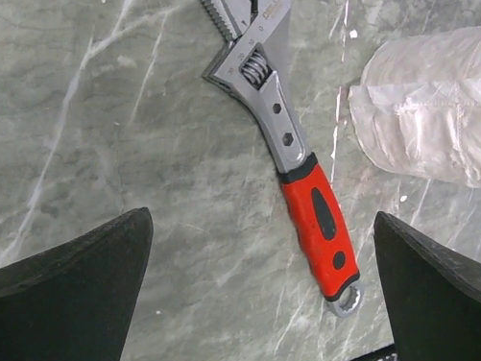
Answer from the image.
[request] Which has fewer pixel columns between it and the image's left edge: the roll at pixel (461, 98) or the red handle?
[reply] the red handle
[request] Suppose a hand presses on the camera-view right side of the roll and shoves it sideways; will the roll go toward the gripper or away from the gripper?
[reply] toward the gripper
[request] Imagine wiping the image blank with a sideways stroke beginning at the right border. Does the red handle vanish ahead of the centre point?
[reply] yes
